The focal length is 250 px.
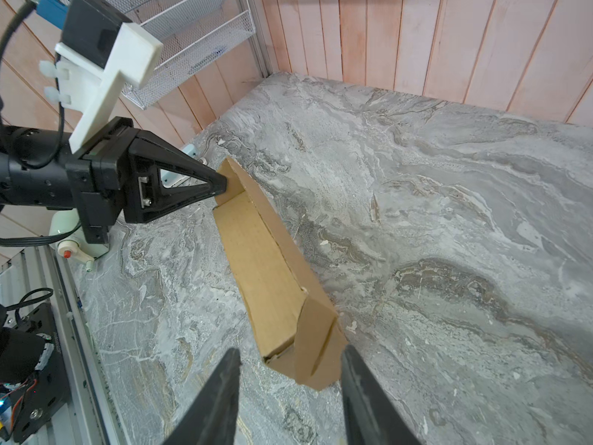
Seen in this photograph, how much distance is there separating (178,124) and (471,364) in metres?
0.768

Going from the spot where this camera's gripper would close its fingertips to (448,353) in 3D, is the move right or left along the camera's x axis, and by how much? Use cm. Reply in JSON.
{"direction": "right", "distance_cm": 16.2}

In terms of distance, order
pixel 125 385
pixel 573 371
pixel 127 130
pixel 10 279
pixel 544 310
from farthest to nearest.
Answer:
pixel 10 279, pixel 125 385, pixel 544 310, pixel 573 371, pixel 127 130

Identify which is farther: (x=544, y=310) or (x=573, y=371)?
(x=544, y=310)

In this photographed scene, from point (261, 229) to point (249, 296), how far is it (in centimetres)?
5.9

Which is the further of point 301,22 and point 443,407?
point 301,22

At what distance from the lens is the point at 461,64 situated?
0.457 m

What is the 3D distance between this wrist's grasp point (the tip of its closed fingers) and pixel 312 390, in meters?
0.223

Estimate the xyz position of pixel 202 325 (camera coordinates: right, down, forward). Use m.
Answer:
(-0.135, 0.138, 0.356)

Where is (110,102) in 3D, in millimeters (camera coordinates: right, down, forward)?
(-138, -83, 181)

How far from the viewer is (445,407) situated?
0.245m

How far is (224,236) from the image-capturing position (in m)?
0.239

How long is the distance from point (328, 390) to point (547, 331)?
231 millimetres

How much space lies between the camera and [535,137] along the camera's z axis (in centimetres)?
39.4

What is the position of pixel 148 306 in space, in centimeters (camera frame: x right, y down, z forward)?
(-24.0, 12.7, 39.9)

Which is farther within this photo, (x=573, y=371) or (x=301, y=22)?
(x=301, y=22)

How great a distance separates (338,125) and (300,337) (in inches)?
18.55

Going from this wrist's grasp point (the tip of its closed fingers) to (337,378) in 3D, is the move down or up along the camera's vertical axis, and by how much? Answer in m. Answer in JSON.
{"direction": "down", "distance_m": 0.103}

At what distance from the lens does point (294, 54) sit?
720 millimetres

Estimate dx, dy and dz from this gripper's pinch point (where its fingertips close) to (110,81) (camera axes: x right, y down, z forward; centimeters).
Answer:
(-12.8, -14.1, 7.3)

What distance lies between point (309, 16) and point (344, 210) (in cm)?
50.0

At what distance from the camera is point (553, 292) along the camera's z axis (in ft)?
0.903

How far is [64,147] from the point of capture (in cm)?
18.4

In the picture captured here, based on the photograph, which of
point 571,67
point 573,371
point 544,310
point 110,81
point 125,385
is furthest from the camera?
point 571,67

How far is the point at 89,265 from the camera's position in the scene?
0.467 metres

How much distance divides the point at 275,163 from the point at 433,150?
0.297 metres

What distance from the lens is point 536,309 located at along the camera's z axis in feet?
0.888
